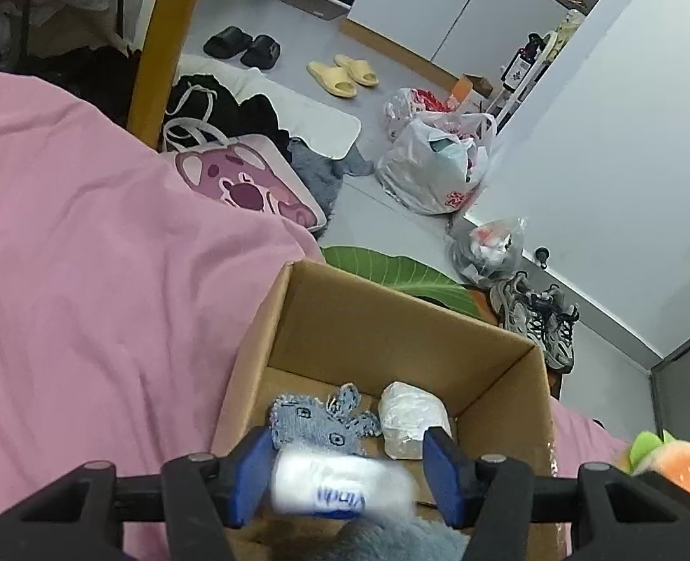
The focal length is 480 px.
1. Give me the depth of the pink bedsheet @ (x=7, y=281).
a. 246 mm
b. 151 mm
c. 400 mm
a
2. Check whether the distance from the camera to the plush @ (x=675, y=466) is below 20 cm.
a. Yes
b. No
a
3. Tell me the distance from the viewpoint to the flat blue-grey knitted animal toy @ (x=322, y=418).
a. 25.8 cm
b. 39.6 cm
a
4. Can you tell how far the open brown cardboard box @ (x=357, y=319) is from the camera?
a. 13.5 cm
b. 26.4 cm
b
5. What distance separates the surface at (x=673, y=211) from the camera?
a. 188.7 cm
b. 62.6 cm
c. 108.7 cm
c
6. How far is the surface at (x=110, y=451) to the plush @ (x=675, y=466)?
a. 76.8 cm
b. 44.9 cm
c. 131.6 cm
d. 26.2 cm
d
